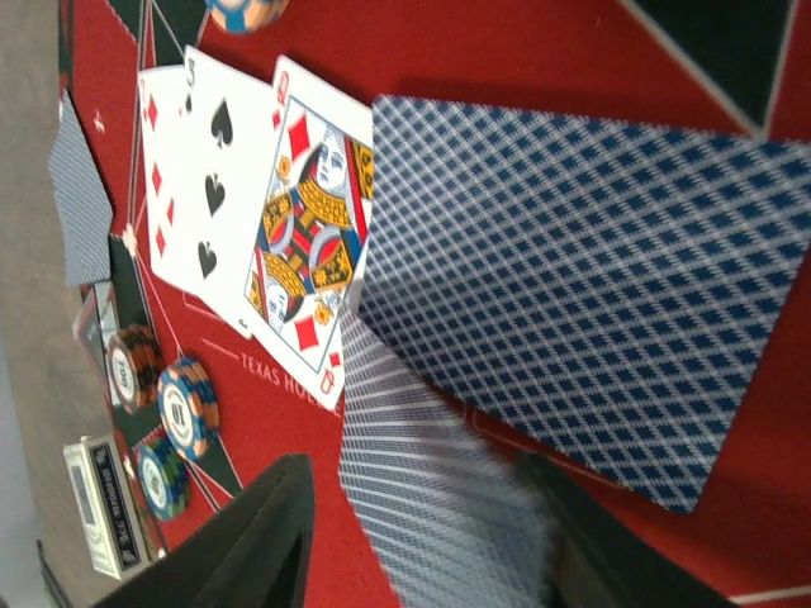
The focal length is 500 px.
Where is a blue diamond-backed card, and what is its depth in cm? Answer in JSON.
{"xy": [584, 275], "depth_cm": 8.9}
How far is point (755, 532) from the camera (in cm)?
7.9
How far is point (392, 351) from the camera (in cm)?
12.4
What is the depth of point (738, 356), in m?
0.076
